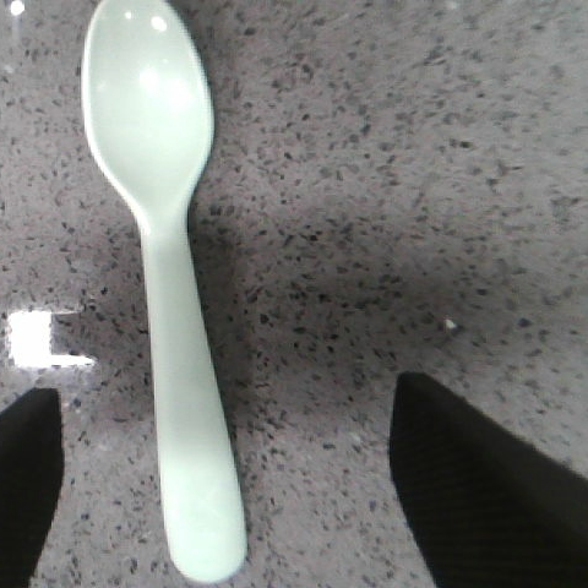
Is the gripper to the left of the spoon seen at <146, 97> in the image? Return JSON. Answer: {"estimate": false}
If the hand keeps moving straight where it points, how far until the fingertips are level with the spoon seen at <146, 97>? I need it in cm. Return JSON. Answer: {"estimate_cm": 6}
